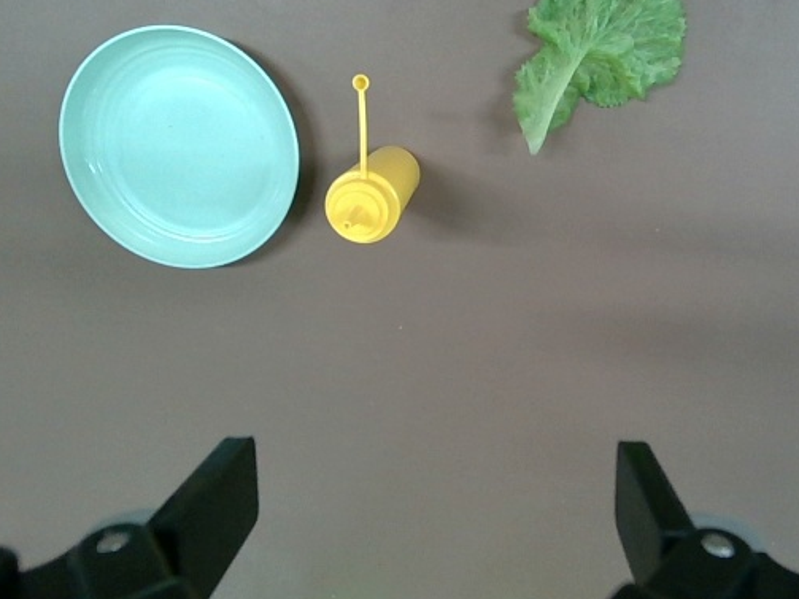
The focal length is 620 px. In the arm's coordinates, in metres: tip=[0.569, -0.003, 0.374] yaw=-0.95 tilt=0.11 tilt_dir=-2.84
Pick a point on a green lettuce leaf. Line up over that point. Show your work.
Green lettuce leaf: at (607, 21)
Going straight down, the gripper lands at: (479, 206)
Gap right in the image: about 0.101 m
Gap up in the image: about 0.149 m
Image right, in the arm's axes = (cos(yaw), sin(yaw)) = (cos(-0.95), sin(-0.95)) = (0.582, -0.813)
Image up, in the arm's axes = (-sin(yaw), cos(yaw)) = (0.813, 0.582)
Move = gap right * image right + gap up * image up = 0.101 * (0.582, -0.813) + 0.149 * (0.813, 0.582) = (0.180, 0.005) m
Goal = tip + move = (0.569, -0.003) + (0.180, 0.005) = (0.749, 0.002) m
Distance to move = sqrt(0.180^2 + 0.005^2) = 0.180 m
Lined up before the move (within 0.02 m)? 0.180 >= 0.02, so no
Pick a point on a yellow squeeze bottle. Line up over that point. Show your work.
Yellow squeeze bottle: at (367, 197)
Going straight down, the gripper lands at: (479, 206)
Gap right in the image: about -0.065 m
Gap up in the image: about 0.033 m
Image right, in the arm's axes = (cos(yaw), sin(yaw)) = (cos(-0.95), sin(-0.95)) = (0.582, -0.813)
Image up, in the arm's axes = (-sin(yaw), cos(yaw)) = (0.813, 0.582)
Move = gap right * image right + gap up * image up = -0.065 * (0.582, -0.813) + 0.033 * (0.813, 0.582) = (-0.011, 0.072) m
Goal = tip + move = (0.569, -0.003) + (-0.011, 0.072) = (0.558, 0.069) m
Distance to move = sqrt((-0.011)^2 + 0.072^2) = 0.073 m
Lined up before the move (within 0.02 m)? 0.073 >= 0.02, so no
